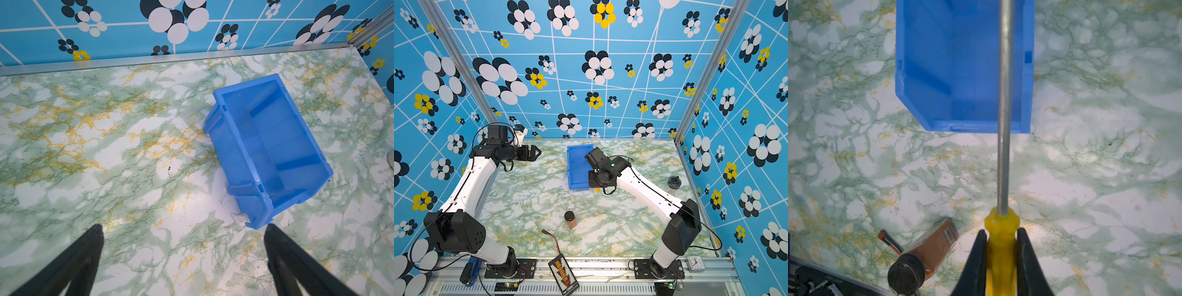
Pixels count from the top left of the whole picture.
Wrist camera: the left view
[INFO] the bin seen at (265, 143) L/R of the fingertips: right
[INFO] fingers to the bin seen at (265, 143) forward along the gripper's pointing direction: 29 cm
